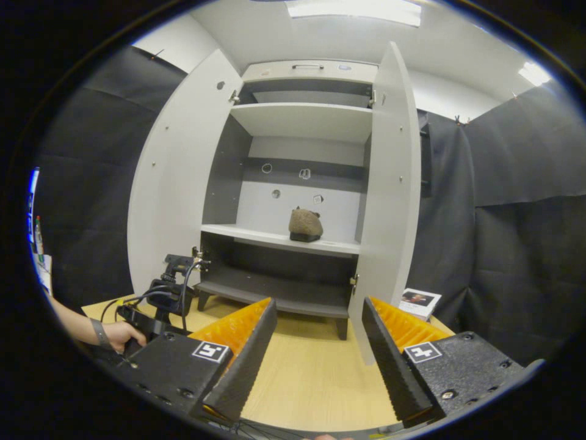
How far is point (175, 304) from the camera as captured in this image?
262 millimetres

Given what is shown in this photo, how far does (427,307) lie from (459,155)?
103.5 centimetres

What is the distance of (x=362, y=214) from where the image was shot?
0.615 metres

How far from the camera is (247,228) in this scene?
80.7 centimetres

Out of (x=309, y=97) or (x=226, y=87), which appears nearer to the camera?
(x=226, y=87)

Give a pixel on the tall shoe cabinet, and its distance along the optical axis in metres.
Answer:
[299, 122], 0.612 metres

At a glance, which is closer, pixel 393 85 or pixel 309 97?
pixel 393 85

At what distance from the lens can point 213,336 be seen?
0.085 metres

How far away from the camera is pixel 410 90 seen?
0.212m

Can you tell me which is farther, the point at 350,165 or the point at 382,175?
the point at 350,165

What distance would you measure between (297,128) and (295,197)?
1.009 feet

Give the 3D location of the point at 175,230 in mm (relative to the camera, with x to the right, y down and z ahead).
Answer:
(-304, 27, 438)

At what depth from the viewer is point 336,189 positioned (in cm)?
74.5

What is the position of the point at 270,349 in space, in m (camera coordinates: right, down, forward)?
(-0.070, 0.361, 0.385)

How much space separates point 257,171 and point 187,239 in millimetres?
453

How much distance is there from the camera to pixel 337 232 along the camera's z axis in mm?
740

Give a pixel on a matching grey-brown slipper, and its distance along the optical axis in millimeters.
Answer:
(305, 224), 466 millimeters

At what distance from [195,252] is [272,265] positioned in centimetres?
31.6

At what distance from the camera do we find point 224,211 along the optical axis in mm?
704
